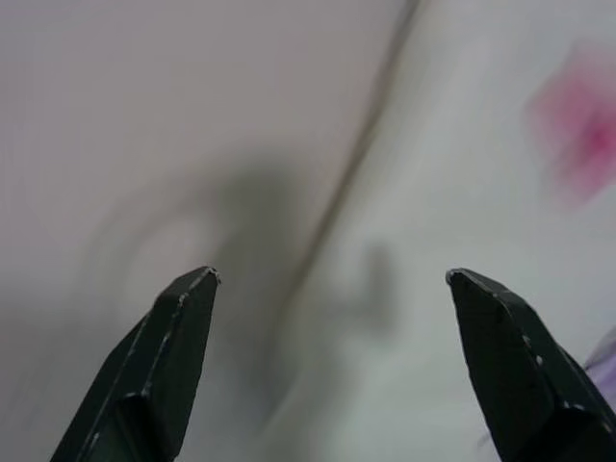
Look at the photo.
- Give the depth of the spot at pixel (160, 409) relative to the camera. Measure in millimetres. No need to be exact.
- 69 mm from the camera.
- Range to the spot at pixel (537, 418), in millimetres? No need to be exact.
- About 69 mm.
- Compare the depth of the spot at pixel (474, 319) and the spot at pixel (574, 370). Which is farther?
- Looks like the spot at pixel (474, 319).
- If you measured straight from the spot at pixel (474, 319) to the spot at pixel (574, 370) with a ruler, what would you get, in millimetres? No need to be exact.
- That's roughly 27 mm.
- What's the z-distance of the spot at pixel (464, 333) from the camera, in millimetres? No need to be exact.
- Around 101 mm.
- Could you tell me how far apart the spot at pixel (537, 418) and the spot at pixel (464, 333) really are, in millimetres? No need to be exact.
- Straight line: 33 mm.
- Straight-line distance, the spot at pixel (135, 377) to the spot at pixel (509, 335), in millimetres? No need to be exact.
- My estimate is 72 mm.
